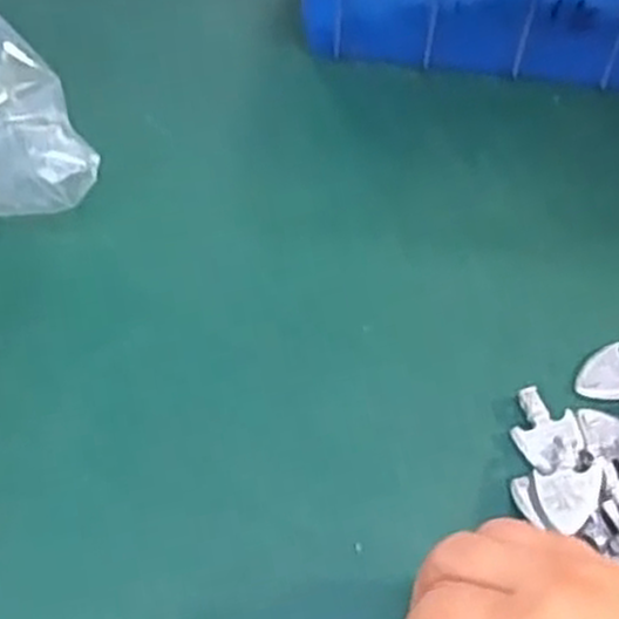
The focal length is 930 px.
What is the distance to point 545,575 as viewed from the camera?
0.828 ft

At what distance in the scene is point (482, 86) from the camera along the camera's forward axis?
473mm

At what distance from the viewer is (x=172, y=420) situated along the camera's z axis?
361 millimetres

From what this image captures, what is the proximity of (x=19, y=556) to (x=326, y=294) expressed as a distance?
0.505ft

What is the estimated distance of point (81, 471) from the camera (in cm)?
34.5

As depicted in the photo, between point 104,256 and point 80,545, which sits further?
point 104,256

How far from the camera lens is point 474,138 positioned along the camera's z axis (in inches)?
17.78

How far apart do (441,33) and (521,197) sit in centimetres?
9.6

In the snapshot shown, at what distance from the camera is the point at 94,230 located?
406 millimetres

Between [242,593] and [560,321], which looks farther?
[560,321]

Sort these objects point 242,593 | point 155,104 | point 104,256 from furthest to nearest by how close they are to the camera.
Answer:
point 155,104 → point 104,256 → point 242,593

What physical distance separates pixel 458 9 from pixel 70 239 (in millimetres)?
215

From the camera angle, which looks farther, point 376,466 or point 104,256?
point 104,256

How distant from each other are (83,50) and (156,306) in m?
0.158

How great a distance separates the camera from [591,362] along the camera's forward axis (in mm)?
376

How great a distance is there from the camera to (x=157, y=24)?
48.2 centimetres

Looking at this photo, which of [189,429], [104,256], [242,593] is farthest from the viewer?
[104,256]

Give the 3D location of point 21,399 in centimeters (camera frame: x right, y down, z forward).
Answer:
(-10.6, 3.3, 35.4)

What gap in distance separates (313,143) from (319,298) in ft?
0.288

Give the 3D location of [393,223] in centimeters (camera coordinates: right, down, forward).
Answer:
(3.8, -3.9, 41.6)

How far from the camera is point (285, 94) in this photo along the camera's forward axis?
456 mm

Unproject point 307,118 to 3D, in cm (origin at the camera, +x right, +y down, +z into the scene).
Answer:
(-0.1, -9.2, 44.7)
